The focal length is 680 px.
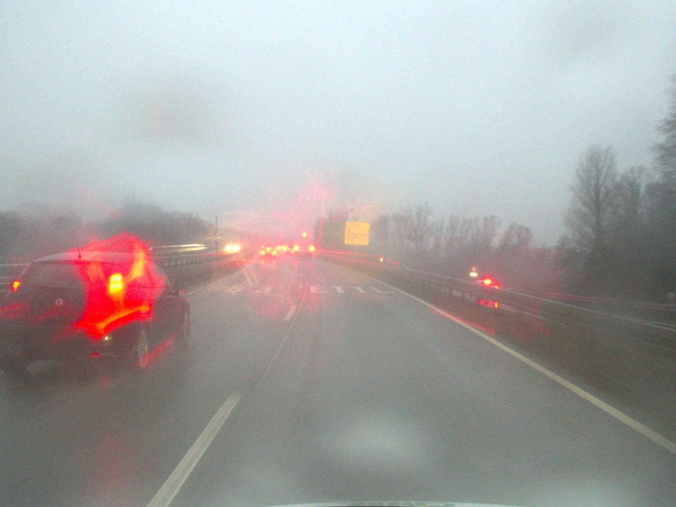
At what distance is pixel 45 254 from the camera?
6899 millimetres

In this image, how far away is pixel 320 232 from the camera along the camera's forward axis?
228 ft

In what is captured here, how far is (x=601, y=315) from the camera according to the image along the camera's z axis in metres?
8.99

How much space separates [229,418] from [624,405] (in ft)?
12.9

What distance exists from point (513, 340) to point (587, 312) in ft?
6.73

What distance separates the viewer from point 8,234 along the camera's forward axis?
6.54 meters

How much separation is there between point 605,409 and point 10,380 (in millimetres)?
5789

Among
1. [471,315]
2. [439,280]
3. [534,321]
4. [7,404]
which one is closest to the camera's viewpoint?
[7,404]

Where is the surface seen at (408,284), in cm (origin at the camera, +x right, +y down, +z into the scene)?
(716, 296, 6905)

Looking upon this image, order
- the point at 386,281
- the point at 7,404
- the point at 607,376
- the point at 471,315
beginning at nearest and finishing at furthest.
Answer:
the point at 7,404, the point at 607,376, the point at 471,315, the point at 386,281

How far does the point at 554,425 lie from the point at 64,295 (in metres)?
4.85

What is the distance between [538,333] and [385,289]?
57.0 meters

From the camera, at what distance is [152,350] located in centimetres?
881

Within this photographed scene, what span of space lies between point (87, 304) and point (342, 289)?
6255 cm

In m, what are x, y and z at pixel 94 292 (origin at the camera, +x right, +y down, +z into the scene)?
(-2.50, 0.38, 7.12)

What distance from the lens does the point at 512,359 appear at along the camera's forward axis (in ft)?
32.5

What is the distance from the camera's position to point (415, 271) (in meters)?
69.3

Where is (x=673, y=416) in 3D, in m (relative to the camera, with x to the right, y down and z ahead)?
(3.12, 1.45, 6.22)

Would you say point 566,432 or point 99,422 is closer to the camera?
point 566,432

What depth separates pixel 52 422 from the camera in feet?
21.7

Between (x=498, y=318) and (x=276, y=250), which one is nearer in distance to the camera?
(x=498, y=318)

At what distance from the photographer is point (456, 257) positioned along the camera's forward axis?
2955 inches

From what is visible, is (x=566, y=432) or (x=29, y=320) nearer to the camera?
(x=566, y=432)
